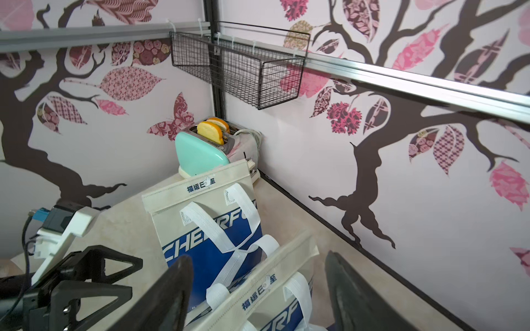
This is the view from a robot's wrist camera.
left or right the bag seen at column 203, row 211: left
